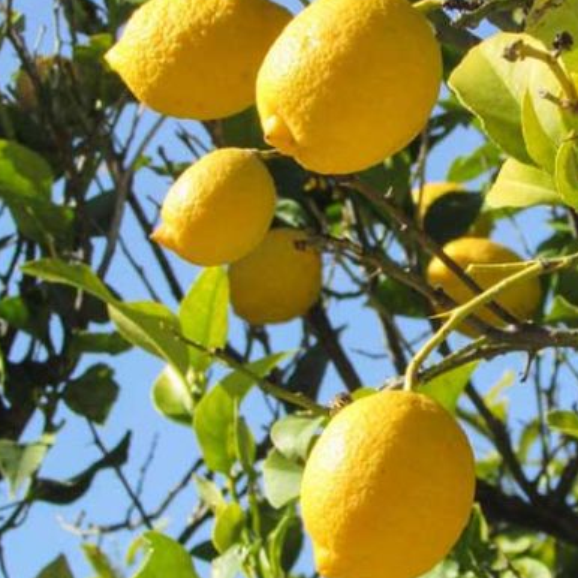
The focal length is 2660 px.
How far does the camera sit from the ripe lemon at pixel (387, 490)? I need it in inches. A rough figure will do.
38 inches
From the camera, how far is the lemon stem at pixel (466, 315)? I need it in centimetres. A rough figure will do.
106 centimetres
